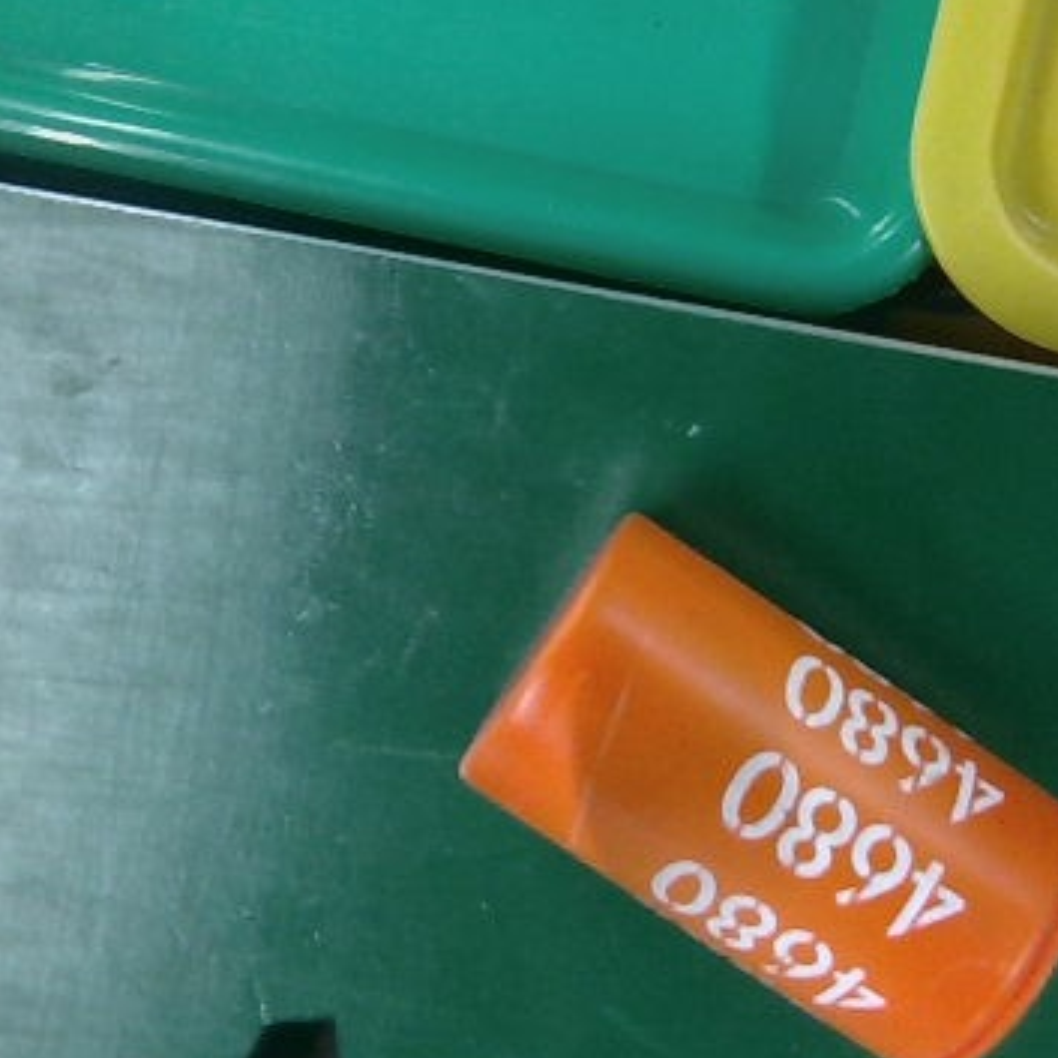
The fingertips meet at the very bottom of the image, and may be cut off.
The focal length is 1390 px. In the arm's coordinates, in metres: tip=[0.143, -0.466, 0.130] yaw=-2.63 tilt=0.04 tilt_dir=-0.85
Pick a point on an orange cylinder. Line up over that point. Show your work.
Orange cylinder: at (693, 741)
Where the gripper would land: (738, 940)
Gap right in the image ~ -0.006 m
Gap up in the image ~ 0.028 m
Image right, in the arm's axes = (cos(yaw), sin(yaw)) = (cos(-2.63), sin(-2.63)) = (-0.872, -0.490)
Image up, in the arm's axes = (-sin(yaw), cos(yaw)) = (0.490, -0.872)
Move = gap right * image right + gap up * image up = -0.006 * (-0.872, -0.490) + 0.028 * (0.490, -0.872) = (0.019, -0.021) m
Target = tip + move = (0.143, -0.466) + (0.019, -0.021) = (0.162, -0.487) m
Length of the move = sqrt(0.019**2 + (-0.021)**2) = 0.028 m
Lined up before the move (within 0.02 m)? 0.028 >= 0.02, so no
